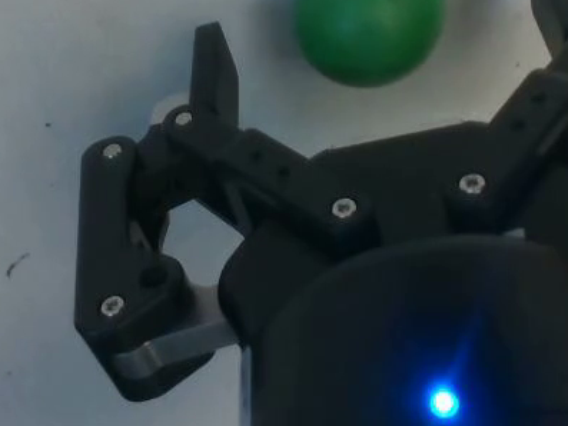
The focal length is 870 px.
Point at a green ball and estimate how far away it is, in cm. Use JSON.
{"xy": [371, 2], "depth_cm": 21.9}
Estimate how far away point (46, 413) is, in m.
0.390
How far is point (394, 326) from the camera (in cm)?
11.2
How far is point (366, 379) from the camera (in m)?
0.107
